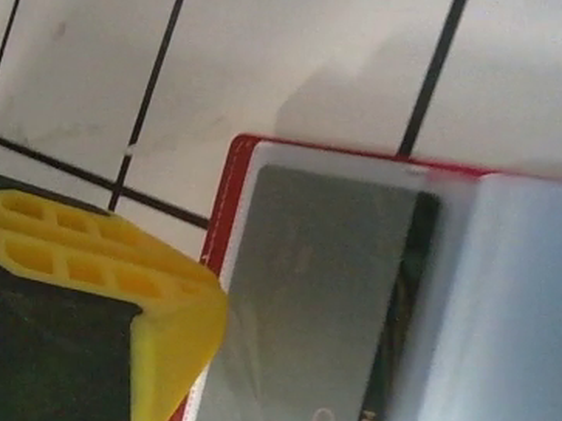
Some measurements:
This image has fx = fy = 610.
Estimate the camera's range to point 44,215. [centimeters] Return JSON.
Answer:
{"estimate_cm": 14.1}
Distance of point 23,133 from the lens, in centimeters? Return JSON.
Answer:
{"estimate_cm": 25.5}
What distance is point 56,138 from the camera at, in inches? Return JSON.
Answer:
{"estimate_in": 9.6}
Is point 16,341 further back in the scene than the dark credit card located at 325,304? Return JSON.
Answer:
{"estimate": false}
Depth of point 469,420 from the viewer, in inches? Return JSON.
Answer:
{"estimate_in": 5.6}
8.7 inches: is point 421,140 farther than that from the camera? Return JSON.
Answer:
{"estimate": false}
